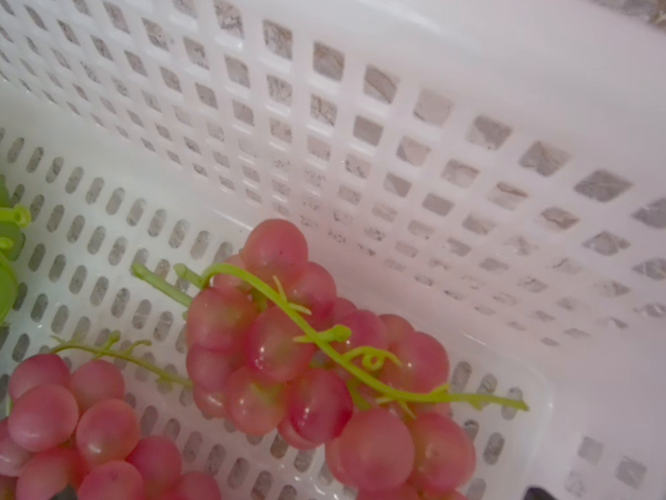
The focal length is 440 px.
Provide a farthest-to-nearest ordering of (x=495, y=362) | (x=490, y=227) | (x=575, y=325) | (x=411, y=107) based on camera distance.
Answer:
(x=495, y=362) → (x=575, y=325) → (x=490, y=227) → (x=411, y=107)

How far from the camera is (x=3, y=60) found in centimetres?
14.5

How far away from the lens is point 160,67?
0.110m

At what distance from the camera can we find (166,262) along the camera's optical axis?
164mm

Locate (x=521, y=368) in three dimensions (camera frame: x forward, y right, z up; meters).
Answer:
(0.161, 0.065, -0.039)

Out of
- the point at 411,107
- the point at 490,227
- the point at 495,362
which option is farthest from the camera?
the point at 495,362

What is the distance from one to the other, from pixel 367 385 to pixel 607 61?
8.3cm

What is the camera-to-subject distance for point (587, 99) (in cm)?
7.0

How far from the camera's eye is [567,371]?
0.153 metres

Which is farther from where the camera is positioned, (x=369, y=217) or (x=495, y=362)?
(x=495, y=362)

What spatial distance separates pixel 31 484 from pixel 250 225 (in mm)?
101

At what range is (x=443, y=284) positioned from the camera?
0.474 feet

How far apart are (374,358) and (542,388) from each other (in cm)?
7.7

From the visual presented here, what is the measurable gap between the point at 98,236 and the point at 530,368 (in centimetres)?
16.6

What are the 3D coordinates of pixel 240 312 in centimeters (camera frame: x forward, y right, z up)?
(11.9, -2.6, -1.6)

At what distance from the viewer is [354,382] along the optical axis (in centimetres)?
11.8

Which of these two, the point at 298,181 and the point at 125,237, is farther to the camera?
the point at 125,237

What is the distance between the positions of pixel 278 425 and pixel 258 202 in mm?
69

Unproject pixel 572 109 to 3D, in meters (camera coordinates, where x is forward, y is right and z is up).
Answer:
(0.072, 0.036, 0.020)

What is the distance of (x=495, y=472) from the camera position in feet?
0.514

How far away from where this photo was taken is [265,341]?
4.50 inches

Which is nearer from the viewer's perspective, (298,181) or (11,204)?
(298,181)

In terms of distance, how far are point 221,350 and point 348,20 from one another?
84 mm
